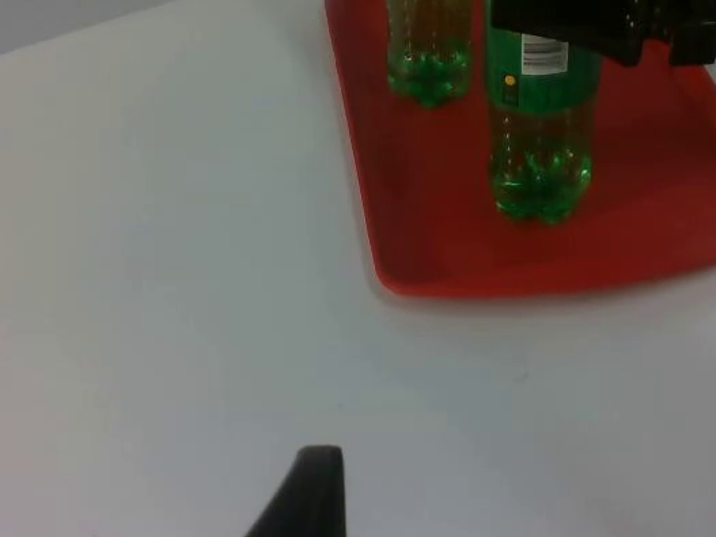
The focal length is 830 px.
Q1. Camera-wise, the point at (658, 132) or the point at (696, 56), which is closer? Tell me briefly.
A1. The point at (696, 56), it seems.

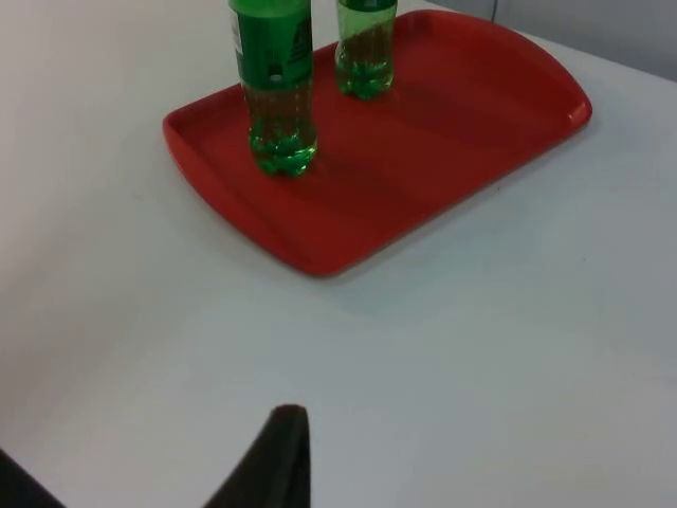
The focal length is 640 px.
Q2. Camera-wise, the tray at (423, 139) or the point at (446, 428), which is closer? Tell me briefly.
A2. The point at (446, 428), it seems.

